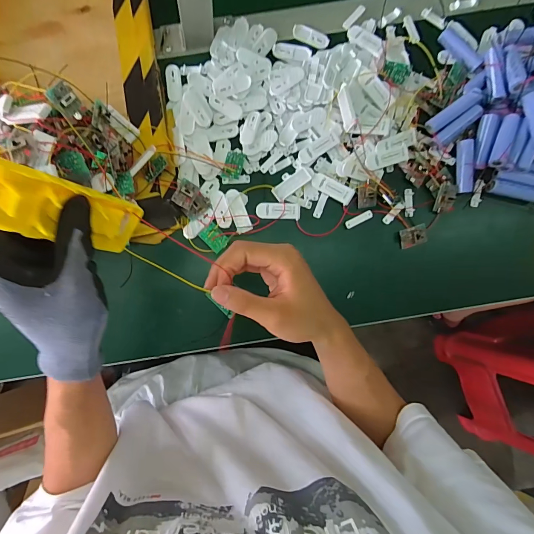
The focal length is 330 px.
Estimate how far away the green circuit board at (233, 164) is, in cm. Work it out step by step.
Opposite edges: (236, 150), (231, 178)
Physical size ≈ 3.8 cm
Size in the image = √((236 − 231)² + (178 − 150)²) = 28 px
Distance = focal length × physical size / size in the image = 330 × 3.8 / 28 = 44.8 cm
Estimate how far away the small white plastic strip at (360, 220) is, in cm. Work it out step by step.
Opposite edges: (344, 226), (372, 213)
Physical size ≈ 4.1 cm
Size in the image = √((372 − 344)² + (226 − 213)²) = 31 px
Distance = focal length × physical size / size in the image = 330 × 4.1 / 31 = 43.6 cm
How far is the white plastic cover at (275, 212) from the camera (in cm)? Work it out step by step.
Opposite edges: (255, 210), (300, 211)
Physical size ≈ 5.9 cm
Size in the image = √((300 − 255)² + (211 − 210)²) = 45 px
Distance = focal length × physical size / size in the image = 330 × 5.9 / 45 = 43.3 cm
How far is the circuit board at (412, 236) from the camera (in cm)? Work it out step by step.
Opposite edges: (399, 240), (426, 233)
Physical size ≈ 3.8 cm
Size in the image = √((426 − 399)² + (240 − 233)²) = 28 px
Distance = focal length × physical size / size in the image = 330 × 3.8 / 28 = 44.8 cm
